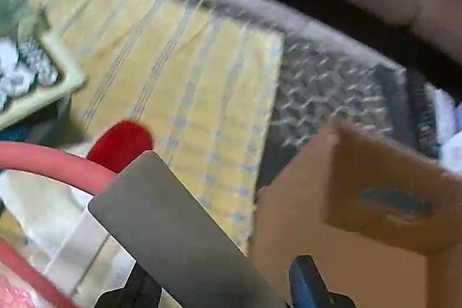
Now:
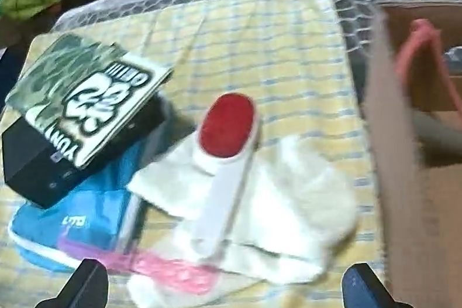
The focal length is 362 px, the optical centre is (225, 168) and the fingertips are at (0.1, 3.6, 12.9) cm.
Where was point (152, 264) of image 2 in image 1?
out of view
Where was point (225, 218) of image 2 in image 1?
[81, 266]
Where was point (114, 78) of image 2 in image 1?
[22, 58]
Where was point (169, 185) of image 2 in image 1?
[34, 201]
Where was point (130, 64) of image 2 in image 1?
[46, 49]
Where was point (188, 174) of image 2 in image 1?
[57, 197]
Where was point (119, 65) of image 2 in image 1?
[35, 44]
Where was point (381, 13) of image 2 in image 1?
[334, 131]
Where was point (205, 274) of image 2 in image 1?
out of view
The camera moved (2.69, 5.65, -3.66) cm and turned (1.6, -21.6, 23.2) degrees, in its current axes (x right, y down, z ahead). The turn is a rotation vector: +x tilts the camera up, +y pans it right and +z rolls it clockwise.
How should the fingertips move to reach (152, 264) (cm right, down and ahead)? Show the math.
Same point in image 1: out of view, so can't triangulate
Depth by eye ≈ 29.8 cm
Right of the camera ≈ -6.3 cm
Down from the camera ≈ 8.3 cm
Offset = (right, down, depth) − fingertips = (-6.3, 8.3, 29.8) − (0.1, 3.6, 12.9) = (-6.4, 4.7, 16.9) cm
Would closing now pinch that exact spot? no
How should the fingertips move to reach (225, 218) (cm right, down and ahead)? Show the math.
Same point in image 1: (81, 266)
Lens distortion: too large to triangulate
Depth by eye ≈ 28.7 cm
Right of the camera = (x − centre x) × depth ÷ focal length = (225 − 225) × 28.7 ÷ 362 = 0.0 cm
Down from the camera = (y − centre y) × depth ÷ focal length = (218 − 168) × 28.7 ÷ 362 = 4.0 cm
Offset = (right, down, depth) − fingertips = (0.0, 4.0, 28.7) − (0.1, 3.6, 12.9) = (-0.1, 0.4, 15.8) cm
Would closing now pinch that exact spot? no
